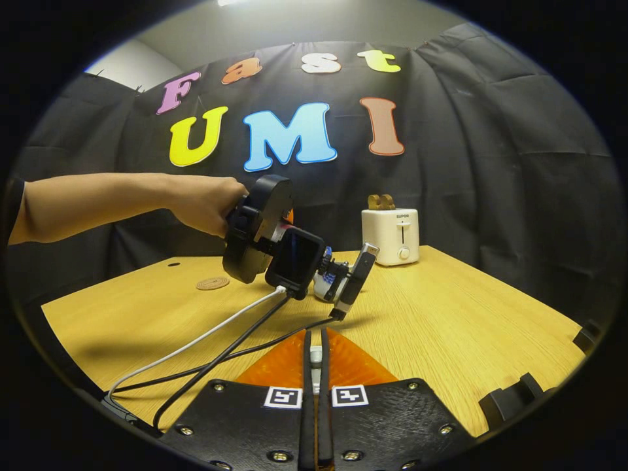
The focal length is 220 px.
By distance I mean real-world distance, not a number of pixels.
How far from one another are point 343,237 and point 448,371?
0.634 metres

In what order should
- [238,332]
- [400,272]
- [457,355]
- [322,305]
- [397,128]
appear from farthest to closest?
[397,128] > [400,272] > [322,305] > [238,332] > [457,355]

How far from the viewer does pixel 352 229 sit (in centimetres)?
74.7

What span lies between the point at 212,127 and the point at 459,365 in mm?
1051

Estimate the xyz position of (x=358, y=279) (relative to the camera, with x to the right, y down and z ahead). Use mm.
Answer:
(55, 61, 248)

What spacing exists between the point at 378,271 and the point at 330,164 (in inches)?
18.04

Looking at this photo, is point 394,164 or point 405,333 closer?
point 405,333

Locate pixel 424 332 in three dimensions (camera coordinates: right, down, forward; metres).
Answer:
(0.148, 0.147, 0.225)

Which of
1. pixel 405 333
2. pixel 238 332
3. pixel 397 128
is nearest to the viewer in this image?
pixel 405 333

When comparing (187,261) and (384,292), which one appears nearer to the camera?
(384,292)

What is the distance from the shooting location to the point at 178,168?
2.342 feet

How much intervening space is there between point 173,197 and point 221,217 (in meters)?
0.065

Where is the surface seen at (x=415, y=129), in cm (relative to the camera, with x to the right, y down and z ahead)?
(41.4, -49.3, 68.1)

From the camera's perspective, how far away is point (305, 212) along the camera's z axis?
74.2 cm

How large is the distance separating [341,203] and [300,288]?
21.98 inches

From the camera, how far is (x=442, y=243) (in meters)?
0.693

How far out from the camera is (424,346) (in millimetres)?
195

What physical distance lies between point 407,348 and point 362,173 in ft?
2.173

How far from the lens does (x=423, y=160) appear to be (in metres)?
0.698

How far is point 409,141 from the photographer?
27.23 inches

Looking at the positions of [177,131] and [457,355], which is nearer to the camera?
[457,355]

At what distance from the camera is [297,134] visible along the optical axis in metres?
0.698

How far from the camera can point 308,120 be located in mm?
688
